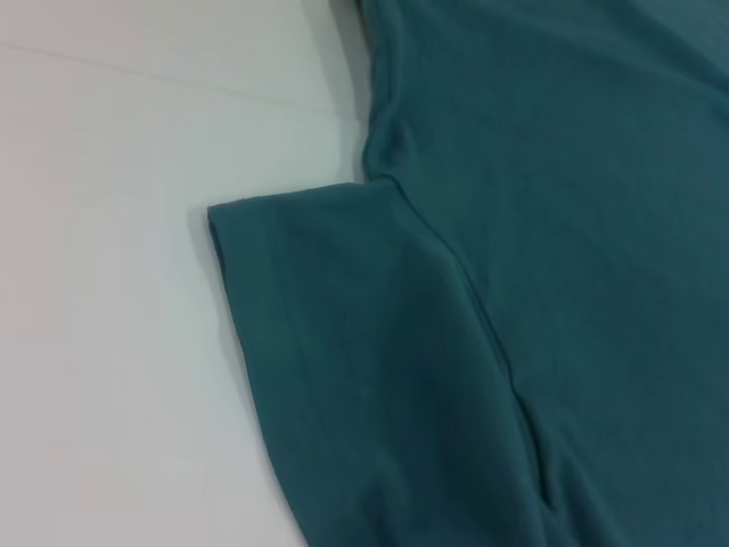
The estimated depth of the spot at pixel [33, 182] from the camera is 24 centimeters.
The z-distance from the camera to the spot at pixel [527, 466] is 24 centimeters.
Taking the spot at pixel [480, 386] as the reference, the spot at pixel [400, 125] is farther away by 8 centimeters.
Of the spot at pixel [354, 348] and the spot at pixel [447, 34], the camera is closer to the spot at pixel [354, 348].
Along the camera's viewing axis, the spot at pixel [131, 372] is 21 centimeters out.
